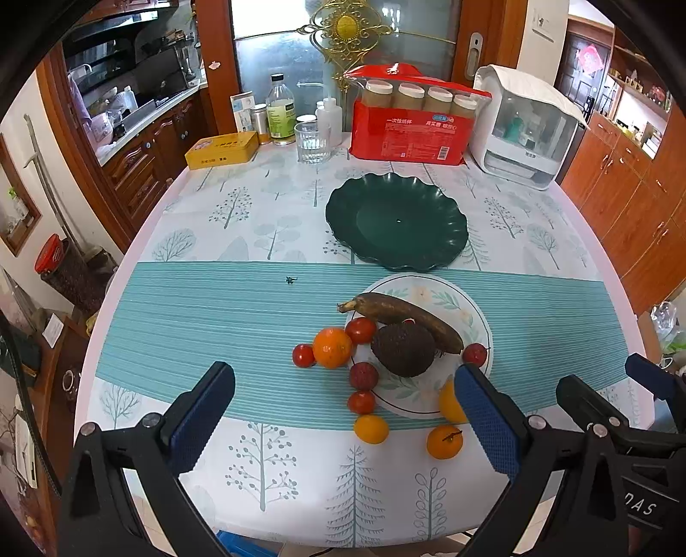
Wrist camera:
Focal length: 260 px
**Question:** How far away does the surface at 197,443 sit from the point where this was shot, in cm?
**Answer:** About 7.1cm

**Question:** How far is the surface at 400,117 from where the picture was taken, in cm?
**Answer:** About 45.3cm

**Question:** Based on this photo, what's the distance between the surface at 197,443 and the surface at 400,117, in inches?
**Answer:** About 23.2in

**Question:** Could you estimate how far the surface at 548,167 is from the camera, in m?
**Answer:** About 0.471m

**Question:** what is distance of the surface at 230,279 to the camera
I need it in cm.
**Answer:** About 37.0cm

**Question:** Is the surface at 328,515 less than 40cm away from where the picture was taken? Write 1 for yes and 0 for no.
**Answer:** 1

